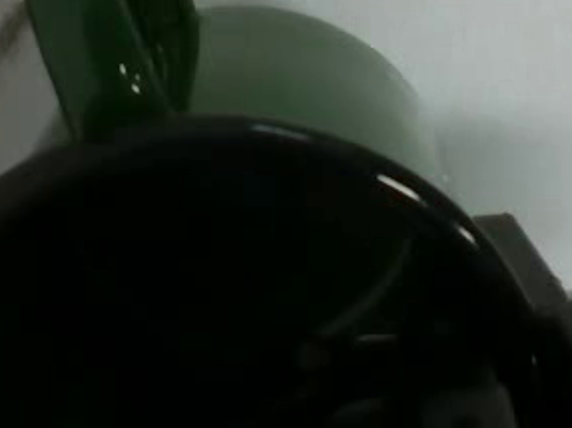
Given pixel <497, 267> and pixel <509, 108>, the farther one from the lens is pixel <509, 108>.
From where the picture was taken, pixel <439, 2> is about 248 millimetres away.
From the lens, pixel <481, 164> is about 258 millimetres away.
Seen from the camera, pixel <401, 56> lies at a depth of 252 millimetres.
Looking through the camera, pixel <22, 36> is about 253 millimetres away.
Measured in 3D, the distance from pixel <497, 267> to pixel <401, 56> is 104 millimetres.
